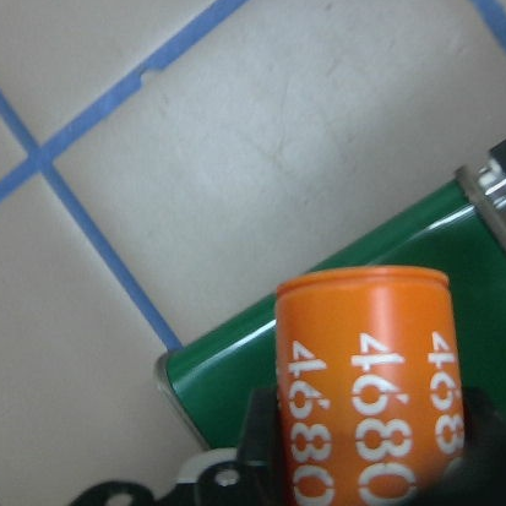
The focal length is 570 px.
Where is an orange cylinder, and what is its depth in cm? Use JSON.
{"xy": [366, 346], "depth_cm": 13.0}
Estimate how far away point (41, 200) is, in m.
0.325
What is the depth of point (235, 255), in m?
0.306
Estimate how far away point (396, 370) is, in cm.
12.8
